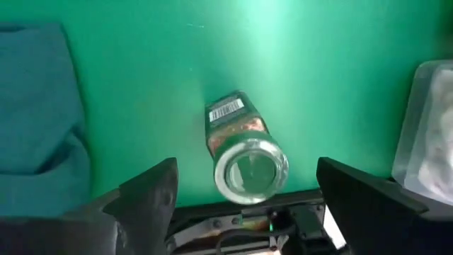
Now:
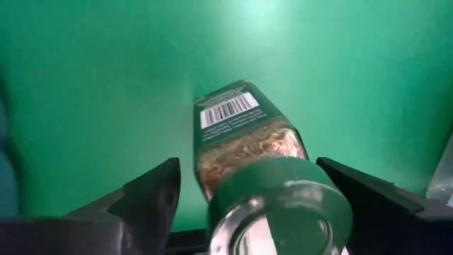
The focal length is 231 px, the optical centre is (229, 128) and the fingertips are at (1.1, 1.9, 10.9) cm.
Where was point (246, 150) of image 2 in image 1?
[233, 130]
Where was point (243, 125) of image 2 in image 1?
[233, 118]
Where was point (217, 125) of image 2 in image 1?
[219, 119]
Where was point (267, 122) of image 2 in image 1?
[246, 115]
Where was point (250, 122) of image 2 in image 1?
[238, 115]
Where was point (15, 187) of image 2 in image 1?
[89, 170]
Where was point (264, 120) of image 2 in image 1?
[245, 114]
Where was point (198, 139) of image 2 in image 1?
[208, 127]
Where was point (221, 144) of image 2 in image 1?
[220, 128]
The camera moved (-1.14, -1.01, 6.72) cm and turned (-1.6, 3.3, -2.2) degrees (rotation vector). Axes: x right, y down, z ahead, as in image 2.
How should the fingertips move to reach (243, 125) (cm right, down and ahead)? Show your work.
Same point in image 1: (233, 118)
Lens distortion: small
With the camera's turn undone = (233, 118) rotated by (1.6, -3.3, 2.2) degrees = (220, 111)
Parallax in x = 220 - 243 = -23 px
Pixels from centre = 220 - 229 = -9 px
Depth = (focal length × move right - pixels from centre × move ahead) / parallax = (231 × (-1.14) - (-9) × 6.72) / (-23) = (-263.34 - (-60.48)) / (-23) = -202.86 / (-23) = 8.8 cm
Right of the camera = (x - centre x) × depth / focal length = (243 - 229) × 8.8 / 231 = 0.5 cm
Down from the camera = (y - centre y) × depth / focal length = (125 - 128) × 8.8 / 231 = -0.1 cm
Offset = (right, down, depth) - fingertips = (0.5, -0.1, 8.8) - (1.1, 1.9, 10.9) = (-0.6, -2.0, -2.1) cm
Between the fingers? no
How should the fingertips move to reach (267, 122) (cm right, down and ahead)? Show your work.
Same point in image 1: (246, 115)
Lens distortion: small
With the camera's turn undone = (246, 115) rotated by (1.6, -3.3, 2.2) degrees = (233, 109)
Parallax in x = 233 - 267 = -34 px
Pixels from centre = 233 - 229 = 4 px
Depth = (focal length × move right - pixels from centre × move ahead) / parallax = (231 × (-1.14) - 4 × 6.72) / (-34) = (-263.34 - 26.88) / (-34) = -290.22 / (-34) = 8.5 cm
Right of the camera = (x - centre x) × depth / focal length = (267 - 229) × 8.5 / 231 = 1.4 cm
Down from the camera = (y - centre y) × depth / focal length = (122 - 128) × 8.5 / 231 = -0.2 cm
Offset = (right, down, depth) - fingertips = (1.4, -0.2, 8.5) - (1.1, 1.9, 10.9) = (0.3, -2.1, -2.4) cm
Between the fingers? no
